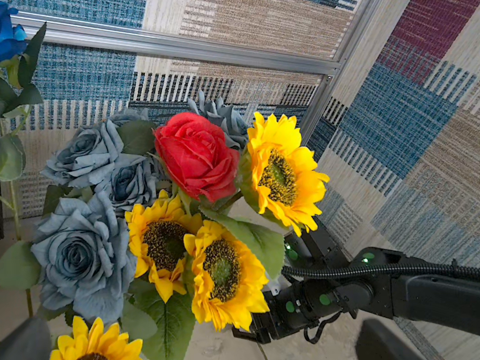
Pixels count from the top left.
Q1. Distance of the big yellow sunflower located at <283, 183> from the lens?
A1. 241 millimeters.

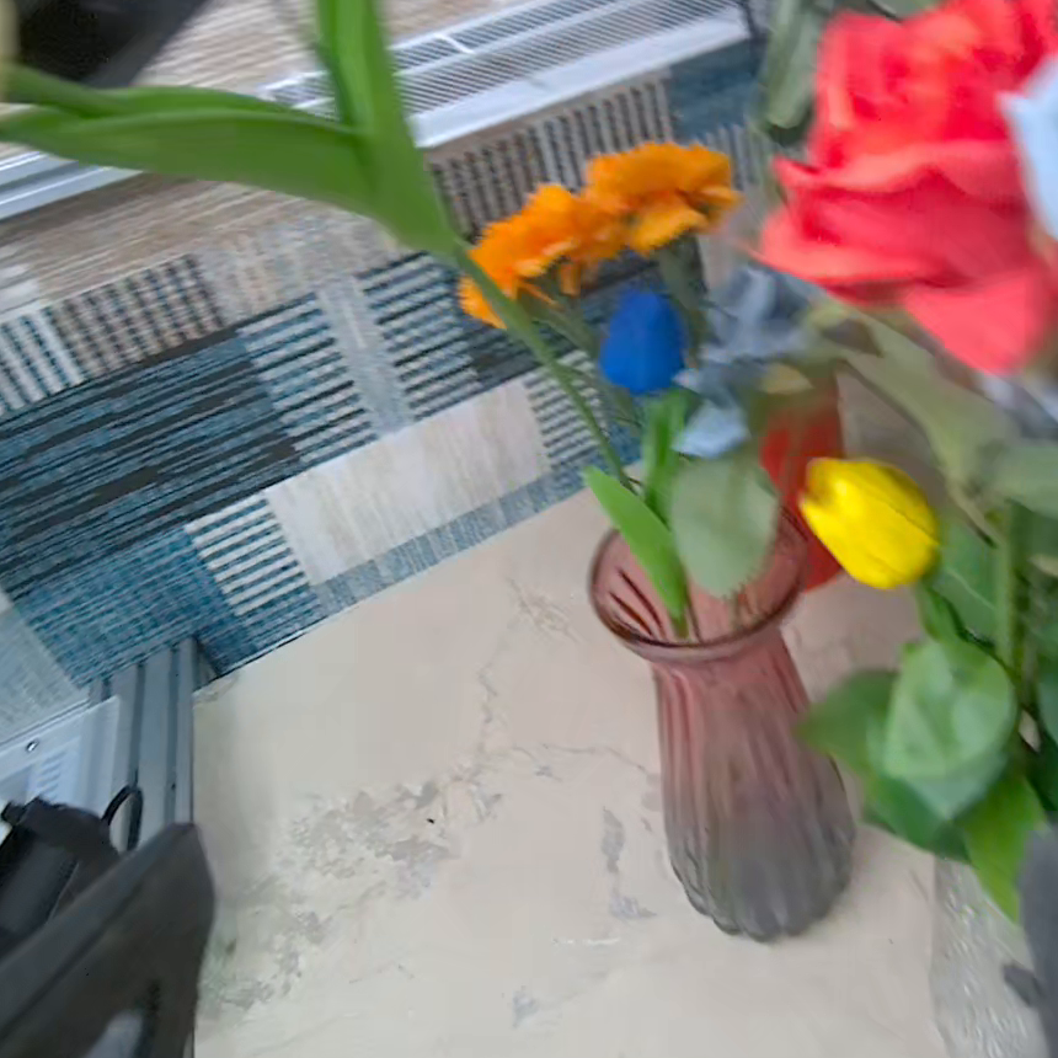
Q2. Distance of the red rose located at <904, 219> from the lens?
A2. 161 millimeters.

